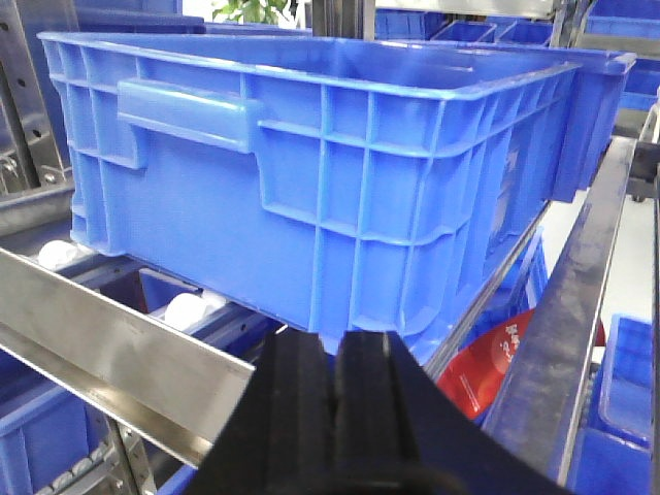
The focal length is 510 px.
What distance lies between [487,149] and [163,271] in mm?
257

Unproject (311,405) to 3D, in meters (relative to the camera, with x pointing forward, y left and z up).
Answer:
(0.086, 0.003, -0.029)

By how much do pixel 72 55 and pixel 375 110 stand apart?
0.247m

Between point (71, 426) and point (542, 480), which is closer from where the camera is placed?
point (542, 480)

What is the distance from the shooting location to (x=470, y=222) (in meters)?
0.339

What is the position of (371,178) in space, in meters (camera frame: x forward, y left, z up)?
(0.269, -0.023, 0.027)

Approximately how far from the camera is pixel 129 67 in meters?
0.340

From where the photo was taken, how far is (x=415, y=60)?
637mm

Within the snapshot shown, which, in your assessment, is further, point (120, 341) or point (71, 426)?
point (71, 426)

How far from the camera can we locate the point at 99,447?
80.8cm

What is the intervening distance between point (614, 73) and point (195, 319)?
20.65 inches

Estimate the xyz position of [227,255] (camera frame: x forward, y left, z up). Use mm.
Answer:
(352, 69, -17)

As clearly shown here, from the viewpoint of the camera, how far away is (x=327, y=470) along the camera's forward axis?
70 mm

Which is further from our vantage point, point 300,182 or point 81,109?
point 81,109

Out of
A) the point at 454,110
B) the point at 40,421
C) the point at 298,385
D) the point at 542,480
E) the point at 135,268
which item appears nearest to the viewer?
the point at 542,480

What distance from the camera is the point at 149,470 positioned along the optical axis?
2.594 ft

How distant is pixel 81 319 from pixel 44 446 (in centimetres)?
57.6

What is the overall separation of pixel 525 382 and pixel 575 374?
0.032 metres

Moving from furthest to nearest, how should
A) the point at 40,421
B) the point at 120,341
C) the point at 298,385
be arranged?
the point at 40,421 > the point at 120,341 > the point at 298,385

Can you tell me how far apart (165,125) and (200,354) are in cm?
13.8

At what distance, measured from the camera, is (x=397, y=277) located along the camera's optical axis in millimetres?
283

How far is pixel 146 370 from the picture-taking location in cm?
33.1

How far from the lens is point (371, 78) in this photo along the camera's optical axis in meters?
0.697
